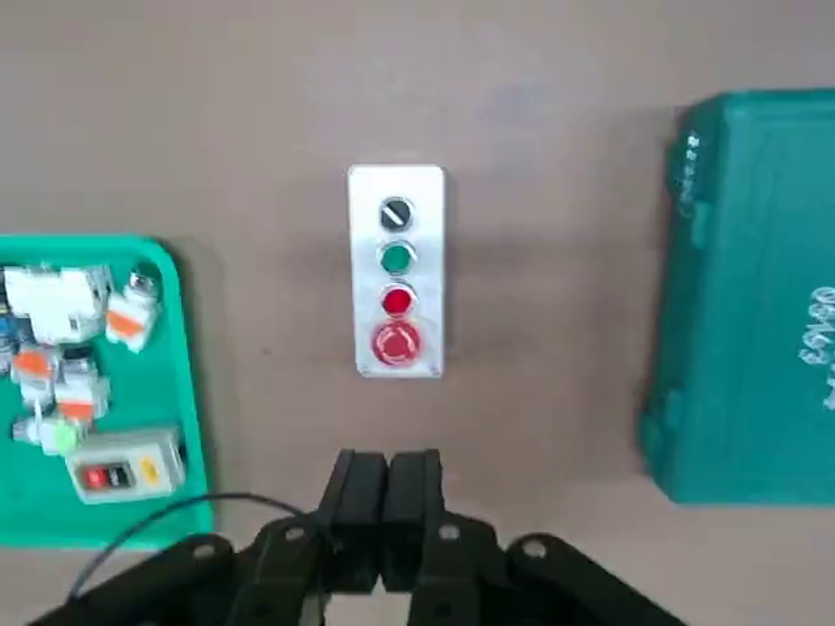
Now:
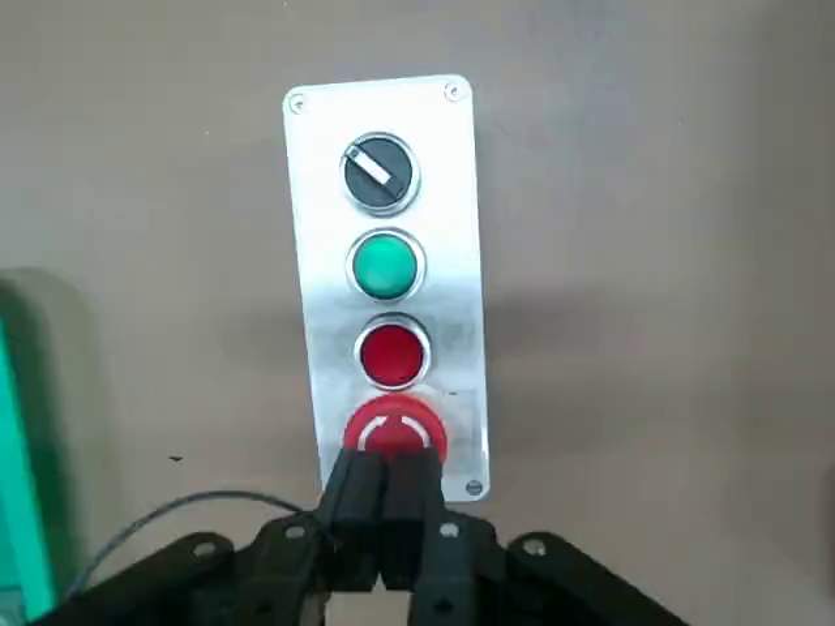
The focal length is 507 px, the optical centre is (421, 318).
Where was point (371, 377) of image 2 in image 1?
[386, 311]
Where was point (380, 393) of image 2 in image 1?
[390, 319]
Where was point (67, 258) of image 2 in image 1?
[208, 232]
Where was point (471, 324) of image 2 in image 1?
[437, 288]
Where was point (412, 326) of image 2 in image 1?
[408, 290]
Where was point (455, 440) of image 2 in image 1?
[425, 344]
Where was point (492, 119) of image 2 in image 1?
[460, 169]
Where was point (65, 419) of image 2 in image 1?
[202, 325]
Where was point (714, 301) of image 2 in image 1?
[579, 280]
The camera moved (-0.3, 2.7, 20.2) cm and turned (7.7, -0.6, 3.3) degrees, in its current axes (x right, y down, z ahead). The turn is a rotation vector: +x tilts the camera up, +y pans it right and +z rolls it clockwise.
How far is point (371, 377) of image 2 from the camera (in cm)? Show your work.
Same point in image 1: (386, 311)
Lens distortion: small
Corrected for the turn = (386, 311) rotated by (-7.7, 0.6, -3.3) degrees = (393, 381)
Parallax in x = 393 − 371 = 22 px
Pixels from centre = 393 − 421 = -28 px
Depth = (focal length × move right − pixels from centre × move ahead) / parallax = (507 × (-0.3) − (-28) × 20.2) / 22 = (-152.1 − (-565.6)) / 22 = 413.5 / 22 = 18.8 cm
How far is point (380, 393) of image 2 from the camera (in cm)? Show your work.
Same point in image 1: (390, 319)
Lens distortion: small
Corrected for the turn = (390, 319) rotated by (-7.7, 0.6, -3.3) degrees = (397, 389)
Parallax in x = 397 − 380 = 17 px
Pixels from centre = 397 − 421 = -24 px
Depth = (focal length × move right − pixels from centre × move ahead) / parallax = (507 × (-0.3) − (-24) × 20.2) / 17 = (-152.1 − (-484.8)) / 17 = 332.7 / 17 = 19.6 cm
